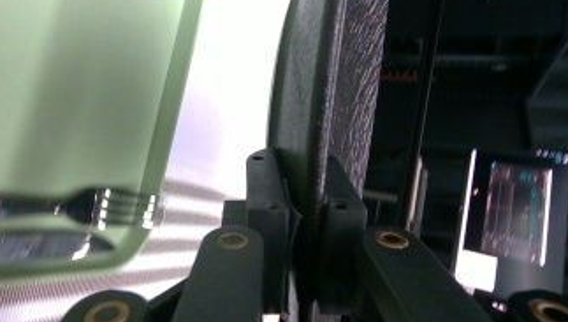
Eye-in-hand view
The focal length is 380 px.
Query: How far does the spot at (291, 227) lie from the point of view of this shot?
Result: I'd estimate 8 centimetres.
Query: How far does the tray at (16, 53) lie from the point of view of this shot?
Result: I'd estimate 17 centimetres.
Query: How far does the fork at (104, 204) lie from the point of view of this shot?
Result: I'd estimate 23 centimetres.
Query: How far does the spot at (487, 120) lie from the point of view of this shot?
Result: I'd estimate 185 centimetres.
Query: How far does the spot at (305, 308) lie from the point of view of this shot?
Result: I'd estimate 9 centimetres.
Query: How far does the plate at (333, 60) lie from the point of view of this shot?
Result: I'd estimate 8 centimetres.
